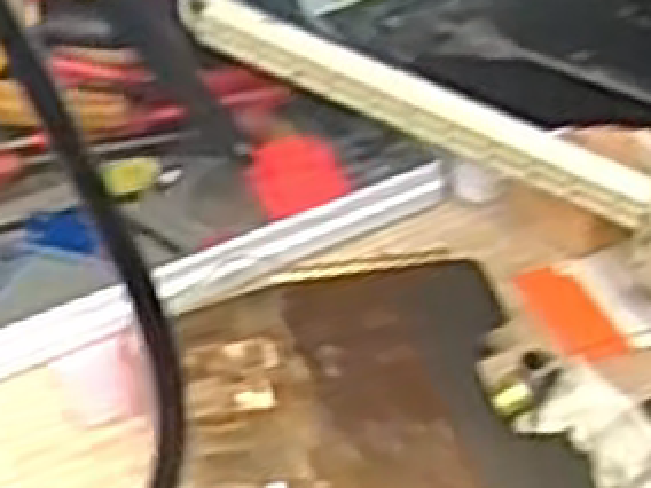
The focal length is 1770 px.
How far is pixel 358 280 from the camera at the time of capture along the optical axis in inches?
19.73

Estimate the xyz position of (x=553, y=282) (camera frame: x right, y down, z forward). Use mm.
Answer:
(69, 12, 542)

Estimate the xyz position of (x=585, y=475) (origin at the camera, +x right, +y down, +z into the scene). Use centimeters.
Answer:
(6.8, 6.1, 46.9)

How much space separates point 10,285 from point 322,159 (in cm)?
11.4

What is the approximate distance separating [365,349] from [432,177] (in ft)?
0.298

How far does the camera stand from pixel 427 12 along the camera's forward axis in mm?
633

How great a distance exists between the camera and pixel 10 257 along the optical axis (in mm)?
522

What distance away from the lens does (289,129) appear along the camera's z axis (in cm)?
57.7

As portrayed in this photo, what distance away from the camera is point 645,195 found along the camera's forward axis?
505 millimetres

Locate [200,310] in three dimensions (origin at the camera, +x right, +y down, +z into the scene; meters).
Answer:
(-0.035, 0.018, 0.491)

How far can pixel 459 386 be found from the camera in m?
0.486

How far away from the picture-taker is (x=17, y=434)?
47.4 centimetres

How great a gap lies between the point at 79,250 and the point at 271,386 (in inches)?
3.39

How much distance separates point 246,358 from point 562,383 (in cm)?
8.7

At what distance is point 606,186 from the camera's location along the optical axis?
0.513 metres

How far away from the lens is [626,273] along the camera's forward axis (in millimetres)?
534

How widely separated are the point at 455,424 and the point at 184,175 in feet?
0.437
